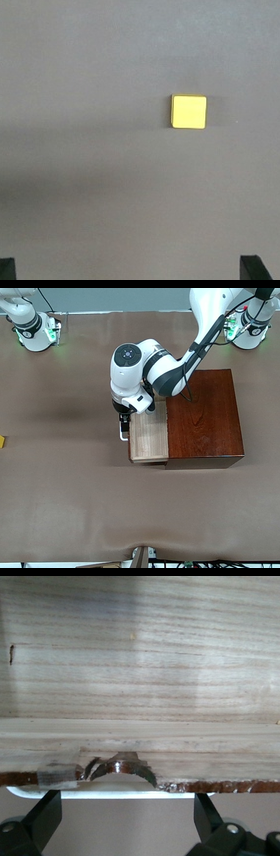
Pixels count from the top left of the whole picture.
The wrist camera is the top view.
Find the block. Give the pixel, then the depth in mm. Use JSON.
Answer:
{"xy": [188, 111], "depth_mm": 586}

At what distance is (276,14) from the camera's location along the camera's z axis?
60.1 cm

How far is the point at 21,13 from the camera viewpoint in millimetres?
609

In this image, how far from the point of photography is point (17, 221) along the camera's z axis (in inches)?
26.90

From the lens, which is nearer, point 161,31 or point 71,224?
point 161,31

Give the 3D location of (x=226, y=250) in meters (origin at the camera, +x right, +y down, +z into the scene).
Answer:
(0.156, 0.198, 0.687)

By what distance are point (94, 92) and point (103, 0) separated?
14.8 cm

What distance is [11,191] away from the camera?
67.2 cm

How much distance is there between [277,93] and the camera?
2.059ft

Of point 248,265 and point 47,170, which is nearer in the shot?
point 248,265

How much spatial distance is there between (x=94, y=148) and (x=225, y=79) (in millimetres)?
249

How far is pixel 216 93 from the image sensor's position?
2.067 feet

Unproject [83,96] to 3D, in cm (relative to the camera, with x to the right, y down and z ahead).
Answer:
(-9.4, -7.2, 63.5)

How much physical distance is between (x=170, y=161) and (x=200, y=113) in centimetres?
11.3

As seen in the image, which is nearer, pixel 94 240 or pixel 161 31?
pixel 161 31

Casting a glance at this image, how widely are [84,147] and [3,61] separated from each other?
0.194m

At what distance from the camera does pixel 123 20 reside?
608 millimetres

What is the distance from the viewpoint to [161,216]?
67.6cm
